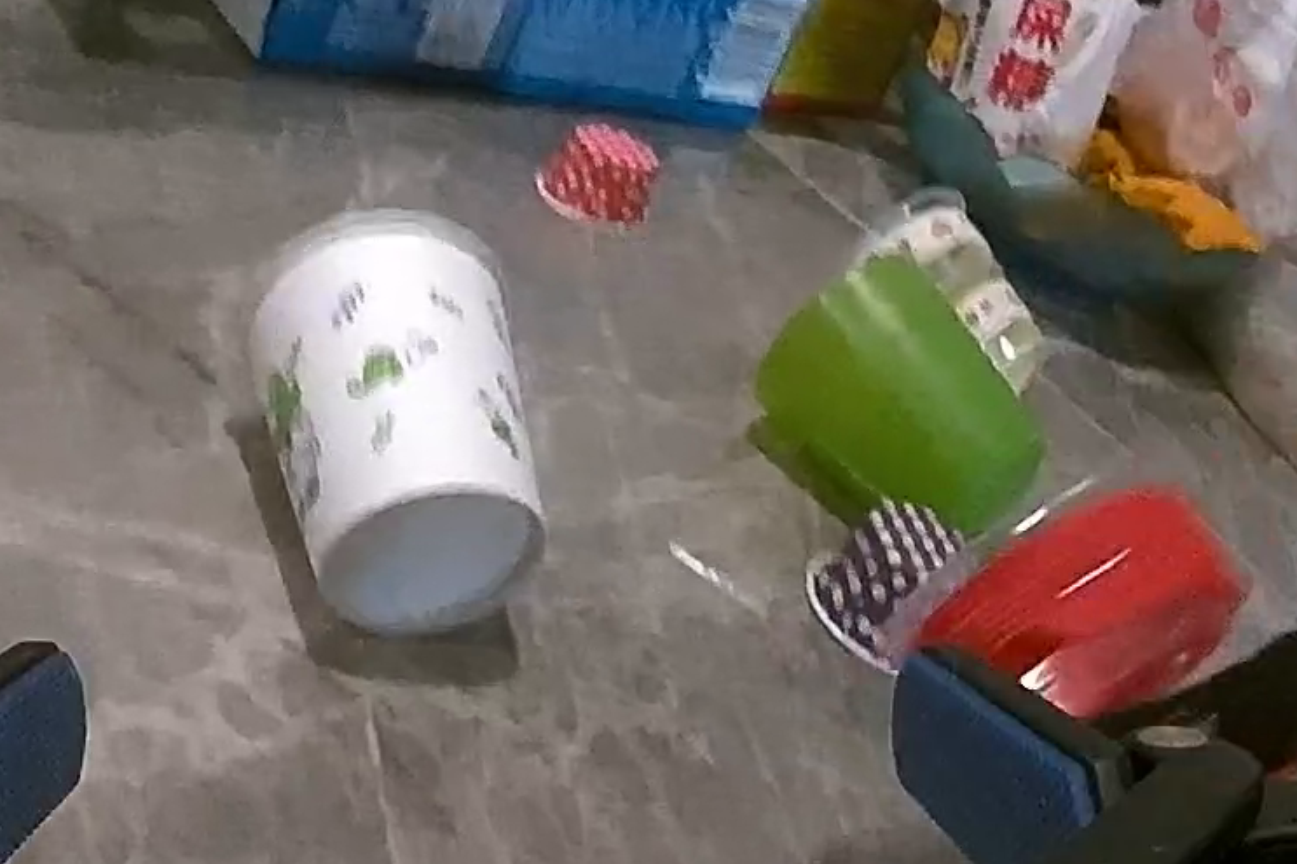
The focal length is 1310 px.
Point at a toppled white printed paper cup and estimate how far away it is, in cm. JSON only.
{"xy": [400, 440], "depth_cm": 27.5}
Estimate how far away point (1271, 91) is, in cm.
60.4
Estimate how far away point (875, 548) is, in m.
0.352
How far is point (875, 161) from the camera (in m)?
0.766
